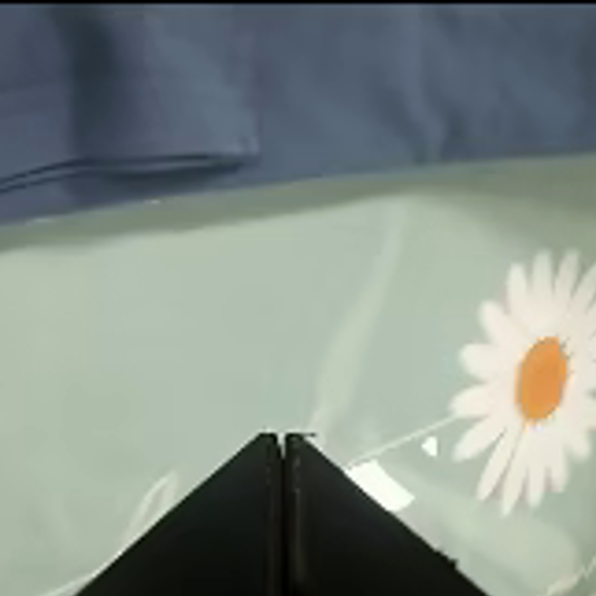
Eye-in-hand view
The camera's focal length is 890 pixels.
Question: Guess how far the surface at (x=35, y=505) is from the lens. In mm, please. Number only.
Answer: 265

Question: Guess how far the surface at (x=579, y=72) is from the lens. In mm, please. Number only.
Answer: 384

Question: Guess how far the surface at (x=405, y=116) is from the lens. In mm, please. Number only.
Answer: 326

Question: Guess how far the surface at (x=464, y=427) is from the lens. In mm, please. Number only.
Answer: 384

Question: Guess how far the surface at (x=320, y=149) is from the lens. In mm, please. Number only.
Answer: 304

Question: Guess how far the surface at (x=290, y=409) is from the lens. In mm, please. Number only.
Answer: 322

